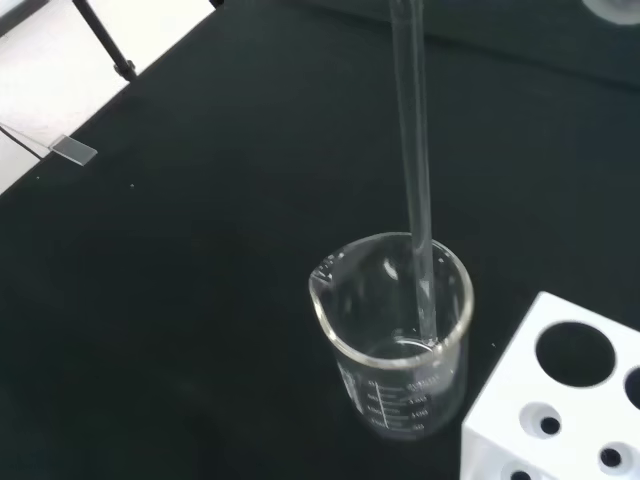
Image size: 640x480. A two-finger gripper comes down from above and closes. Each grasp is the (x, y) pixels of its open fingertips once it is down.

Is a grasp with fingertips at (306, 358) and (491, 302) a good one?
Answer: Yes

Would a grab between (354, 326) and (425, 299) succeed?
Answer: No

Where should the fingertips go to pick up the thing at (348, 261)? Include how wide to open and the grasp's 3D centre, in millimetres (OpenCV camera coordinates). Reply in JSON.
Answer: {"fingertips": [[299, 339], [492, 309]], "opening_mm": 90, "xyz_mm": [33, 39, 283]}

